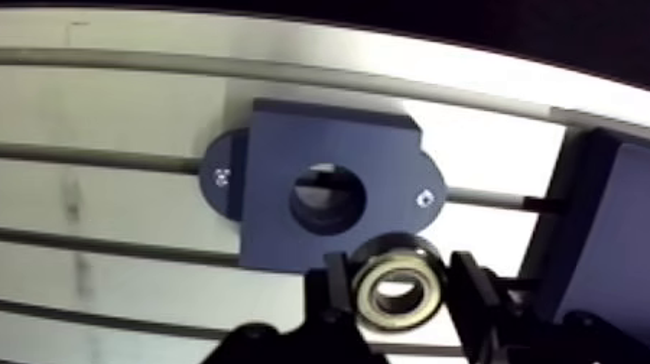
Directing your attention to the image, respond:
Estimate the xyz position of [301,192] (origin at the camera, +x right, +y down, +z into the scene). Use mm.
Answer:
(-11, 5, 263)

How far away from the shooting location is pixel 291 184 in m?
0.243

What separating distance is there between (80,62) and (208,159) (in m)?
0.081

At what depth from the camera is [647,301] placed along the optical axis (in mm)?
306

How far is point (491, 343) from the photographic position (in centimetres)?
13.1

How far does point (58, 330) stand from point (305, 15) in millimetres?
228

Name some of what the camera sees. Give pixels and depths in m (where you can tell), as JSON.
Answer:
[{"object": "bearing", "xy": [397, 289]}, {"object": "open bore", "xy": [328, 201], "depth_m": 0.264}]

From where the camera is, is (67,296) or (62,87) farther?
(67,296)

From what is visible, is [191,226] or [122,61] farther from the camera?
[191,226]

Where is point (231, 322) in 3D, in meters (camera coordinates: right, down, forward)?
(-0.052, 0.078, 0.299)

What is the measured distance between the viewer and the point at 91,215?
0.884 feet

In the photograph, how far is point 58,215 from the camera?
26.8 cm

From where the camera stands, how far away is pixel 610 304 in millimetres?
304

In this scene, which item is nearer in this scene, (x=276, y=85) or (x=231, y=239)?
(x=276, y=85)

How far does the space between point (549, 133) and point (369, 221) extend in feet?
0.348

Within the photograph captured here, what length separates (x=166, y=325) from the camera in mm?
303

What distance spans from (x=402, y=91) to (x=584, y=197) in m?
0.108

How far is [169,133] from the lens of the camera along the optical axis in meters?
0.257
